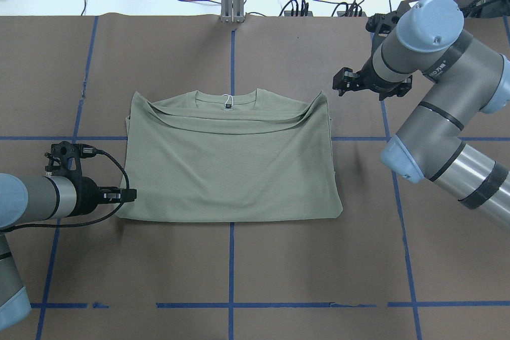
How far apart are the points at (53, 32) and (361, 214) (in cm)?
98.8
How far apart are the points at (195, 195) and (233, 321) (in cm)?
29.1
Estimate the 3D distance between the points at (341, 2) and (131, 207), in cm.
97.1
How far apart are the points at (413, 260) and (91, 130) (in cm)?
83.6
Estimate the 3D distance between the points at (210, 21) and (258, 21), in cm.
13.9
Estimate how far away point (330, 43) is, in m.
1.016
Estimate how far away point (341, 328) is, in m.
0.741
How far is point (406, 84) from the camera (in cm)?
70.1
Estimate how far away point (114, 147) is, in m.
0.889
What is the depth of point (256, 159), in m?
0.857
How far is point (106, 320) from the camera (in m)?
0.740
